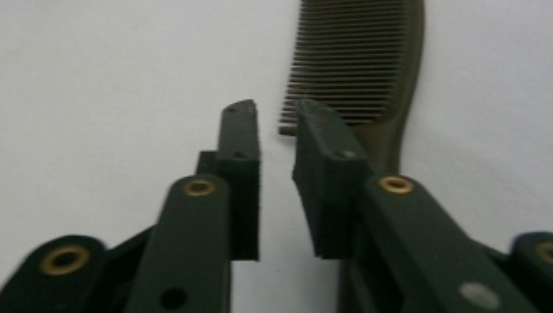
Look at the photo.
Looking through the camera, the surface at (x=484, y=182) is about 133 millimetres away.
The distance from the camera to the surface at (x=172, y=46) minus the distance to the surface at (x=513, y=116) comes out to 36 millimetres.
The picture puts the surface at (x=355, y=162) at a depth of 80 millimetres.
The estimated depth of the surface at (x=513, y=130) from the camera is 137 millimetres.
